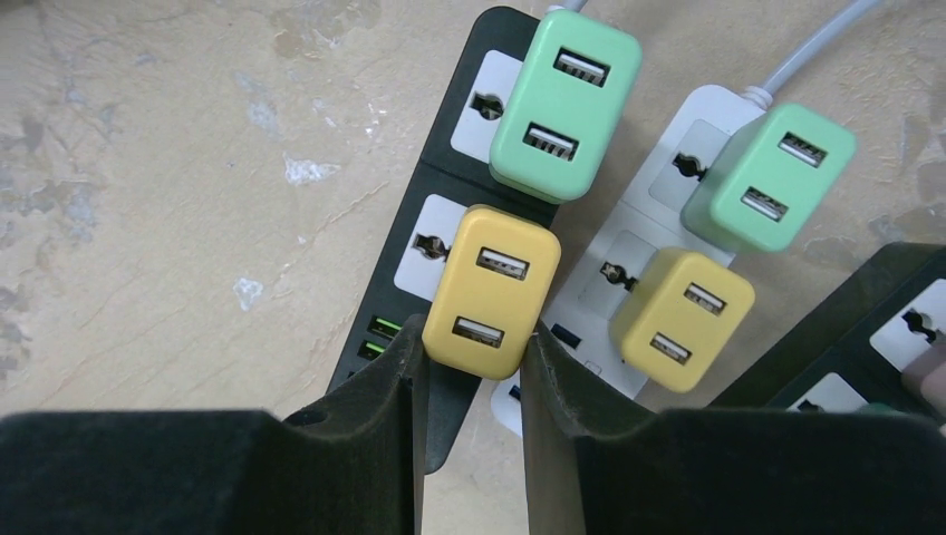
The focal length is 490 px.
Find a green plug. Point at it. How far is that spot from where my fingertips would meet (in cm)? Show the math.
Where the fingertips would meet: at (476, 325), depth ≈ 15.0 cm
Green plug: at (567, 105), depth ≈ 11.1 cm
Ahead = object depth - fingertip depth = 11.1 - 15.0 = -3.9 cm
Right of the fingertips ≈ 2.1 cm
Down from the fingertips ≈ -5.4 cm
Straight-line distance = √(ahead² + right² + down²) = √((-3.9)² + 2.1² + (-5.4)²) = 7.0 cm
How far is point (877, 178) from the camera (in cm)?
20.0
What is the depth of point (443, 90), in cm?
22.7
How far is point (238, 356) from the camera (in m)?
0.256
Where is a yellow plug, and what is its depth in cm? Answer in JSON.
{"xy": [491, 292], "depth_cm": 11.8}
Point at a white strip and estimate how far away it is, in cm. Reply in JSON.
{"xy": [624, 251], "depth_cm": 18.9}
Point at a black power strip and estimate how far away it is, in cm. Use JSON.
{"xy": [436, 184], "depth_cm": 15.8}
